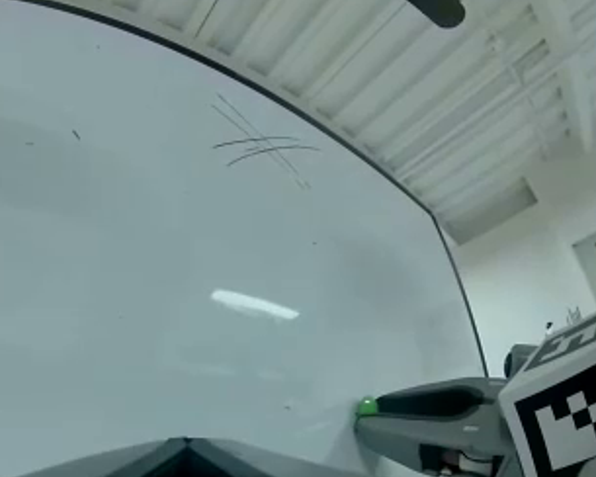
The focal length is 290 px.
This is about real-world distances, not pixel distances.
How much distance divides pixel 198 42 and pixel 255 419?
1743 mm

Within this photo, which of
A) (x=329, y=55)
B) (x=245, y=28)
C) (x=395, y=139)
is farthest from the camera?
(x=395, y=139)

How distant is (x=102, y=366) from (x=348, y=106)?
2179 millimetres

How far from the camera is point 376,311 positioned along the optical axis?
13.28 inches

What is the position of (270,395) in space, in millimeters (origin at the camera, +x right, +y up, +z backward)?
(-13, -103, -180)

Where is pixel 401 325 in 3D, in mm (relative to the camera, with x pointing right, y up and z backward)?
(131, -102, -369)

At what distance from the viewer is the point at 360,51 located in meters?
1.734

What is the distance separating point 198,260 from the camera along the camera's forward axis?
196 millimetres

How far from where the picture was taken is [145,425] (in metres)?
0.114

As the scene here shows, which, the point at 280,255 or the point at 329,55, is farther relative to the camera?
the point at 329,55

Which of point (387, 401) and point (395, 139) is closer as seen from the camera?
point (387, 401)

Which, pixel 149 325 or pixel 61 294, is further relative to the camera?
pixel 149 325

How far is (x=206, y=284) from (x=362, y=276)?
0.699 ft

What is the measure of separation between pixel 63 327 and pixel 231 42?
1.772m

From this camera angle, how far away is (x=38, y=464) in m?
0.068

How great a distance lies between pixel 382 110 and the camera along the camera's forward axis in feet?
6.894

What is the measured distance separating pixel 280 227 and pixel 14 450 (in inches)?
10.36

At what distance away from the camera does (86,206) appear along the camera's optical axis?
0.155m

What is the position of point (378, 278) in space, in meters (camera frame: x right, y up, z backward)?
(0.100, -0.047, -0.381)

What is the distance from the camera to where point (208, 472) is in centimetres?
7.3

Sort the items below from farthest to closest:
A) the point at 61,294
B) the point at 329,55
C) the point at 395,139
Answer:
the point at 395,139 → the point at 329,55 → the point at 61,294

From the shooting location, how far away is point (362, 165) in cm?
58.9

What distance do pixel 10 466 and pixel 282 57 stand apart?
6.375 feet
